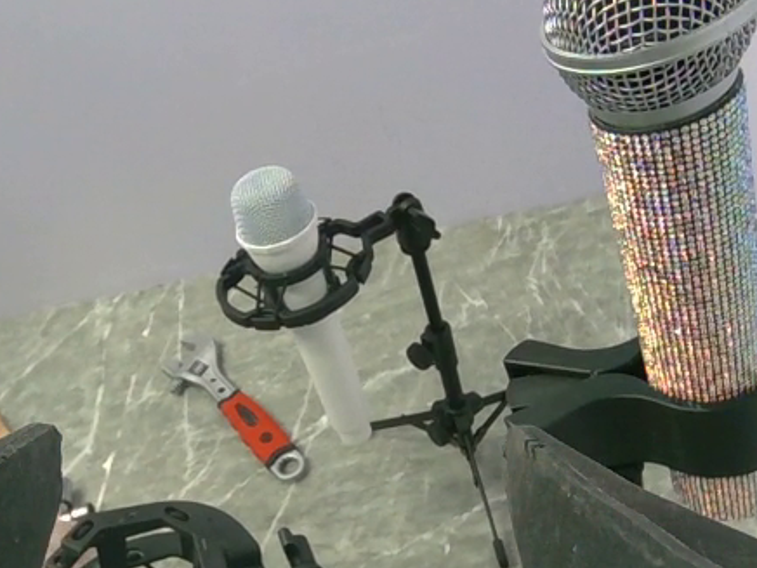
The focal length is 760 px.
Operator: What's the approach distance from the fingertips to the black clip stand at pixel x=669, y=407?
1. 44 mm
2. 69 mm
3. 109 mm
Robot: 2
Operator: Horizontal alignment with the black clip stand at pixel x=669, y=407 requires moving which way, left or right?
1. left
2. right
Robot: 2
